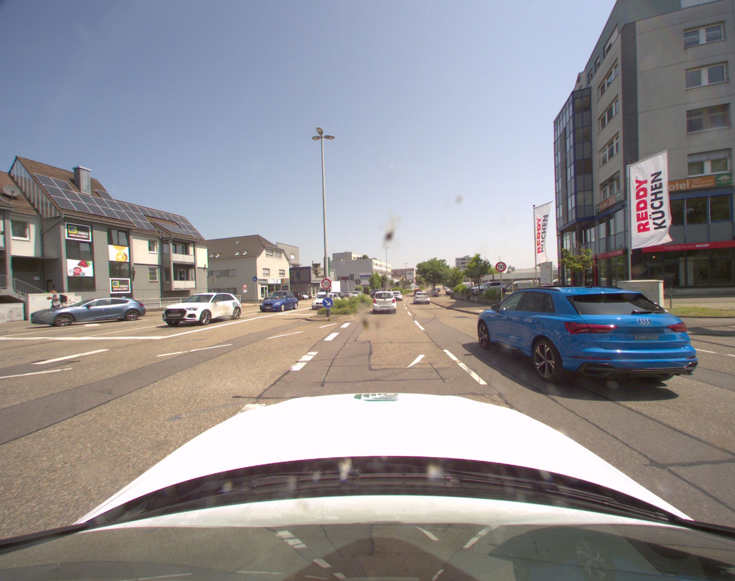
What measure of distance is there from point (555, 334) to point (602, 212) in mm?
28647

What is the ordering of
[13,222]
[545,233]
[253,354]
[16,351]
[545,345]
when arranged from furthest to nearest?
[13,222]
[545,233]
[16,351]
[253,354]
[545,345]

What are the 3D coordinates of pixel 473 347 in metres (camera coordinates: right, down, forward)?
(2.72, 1.56, 7.45)

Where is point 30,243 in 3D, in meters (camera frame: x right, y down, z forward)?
(-27.00, -3.50, 21.72)

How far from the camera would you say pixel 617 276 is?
2281 centimetres

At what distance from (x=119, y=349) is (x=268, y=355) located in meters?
4.73

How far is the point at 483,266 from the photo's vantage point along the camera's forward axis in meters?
29.4

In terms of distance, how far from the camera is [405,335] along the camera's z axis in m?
9.39

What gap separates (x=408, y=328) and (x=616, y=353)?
833 centimetres

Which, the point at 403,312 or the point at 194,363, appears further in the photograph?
the point at 403,312

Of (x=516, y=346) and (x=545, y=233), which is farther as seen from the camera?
(x=545, y=233)

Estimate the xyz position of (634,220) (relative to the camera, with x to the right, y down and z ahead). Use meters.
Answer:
(12.62, -3.27, 13.26)

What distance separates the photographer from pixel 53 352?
754 centimetres

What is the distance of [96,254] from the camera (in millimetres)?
23824

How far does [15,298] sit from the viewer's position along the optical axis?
20.1 metres

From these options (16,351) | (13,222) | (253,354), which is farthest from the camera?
(13,222)

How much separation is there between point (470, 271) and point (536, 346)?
26901 mm

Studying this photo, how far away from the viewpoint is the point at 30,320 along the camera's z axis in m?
16.8

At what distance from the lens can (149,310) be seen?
1710 centimetres

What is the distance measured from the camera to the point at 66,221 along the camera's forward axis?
72.6ft

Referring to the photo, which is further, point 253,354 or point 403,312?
point 403,312

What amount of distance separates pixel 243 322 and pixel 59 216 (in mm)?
20575

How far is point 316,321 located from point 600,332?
12.9 meters
